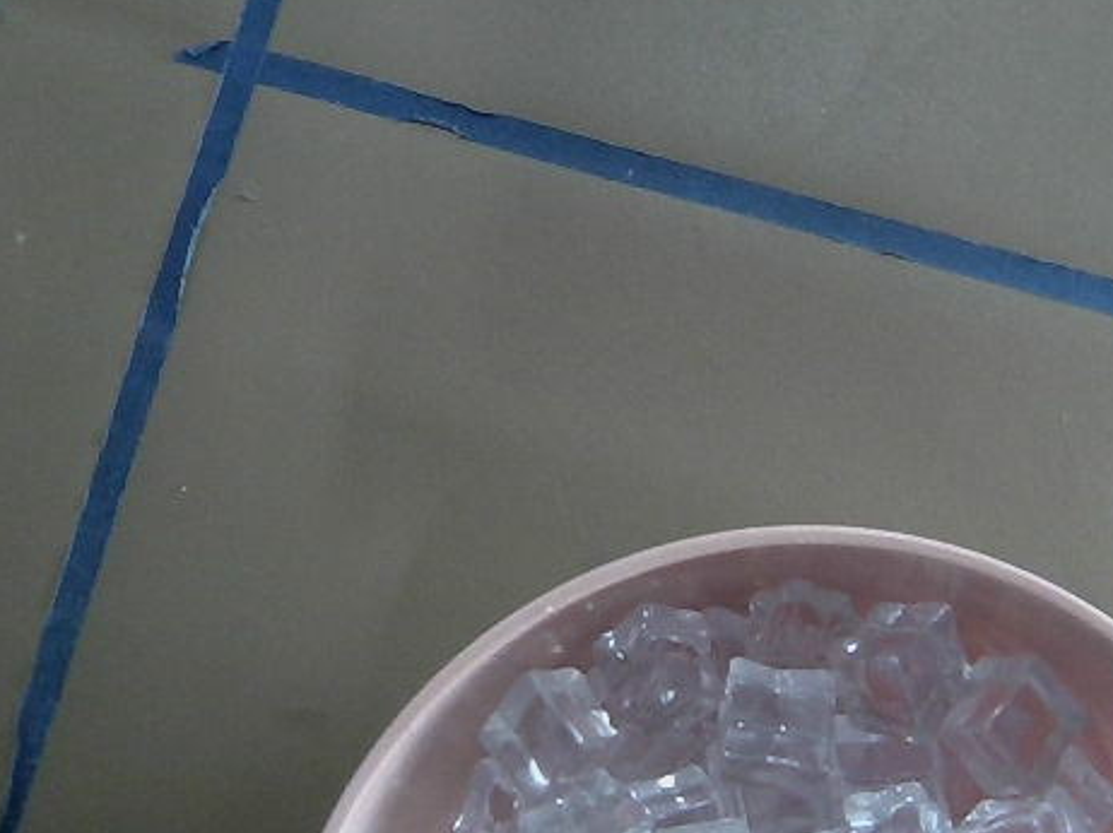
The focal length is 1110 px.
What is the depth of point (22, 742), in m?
0.306
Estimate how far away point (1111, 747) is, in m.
0.249
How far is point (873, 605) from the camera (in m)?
0.247
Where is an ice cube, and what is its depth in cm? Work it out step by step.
Location: (1008, 730)
Opposite edges: (980, 782), (1046, 665)
Span in the image = √((1046 − 980)² + (782 − 665)²) = 134 px
Real span ≈ 3.0 cm
Distance from the camera = focal length × real span ÷ span in the image = 1110 × 3.0 ÷ 134 = 24.9 cm
